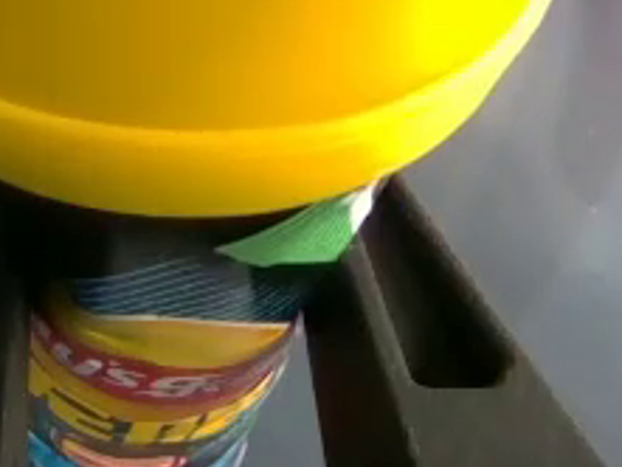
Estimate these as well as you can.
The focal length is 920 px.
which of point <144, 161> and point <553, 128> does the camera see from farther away point <553, 128>
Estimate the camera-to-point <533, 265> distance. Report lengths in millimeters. 315
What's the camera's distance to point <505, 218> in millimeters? 324
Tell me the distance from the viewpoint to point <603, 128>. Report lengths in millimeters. 354
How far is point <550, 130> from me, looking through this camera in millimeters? 350
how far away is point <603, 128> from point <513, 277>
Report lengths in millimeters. 78
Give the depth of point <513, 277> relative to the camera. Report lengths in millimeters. 311
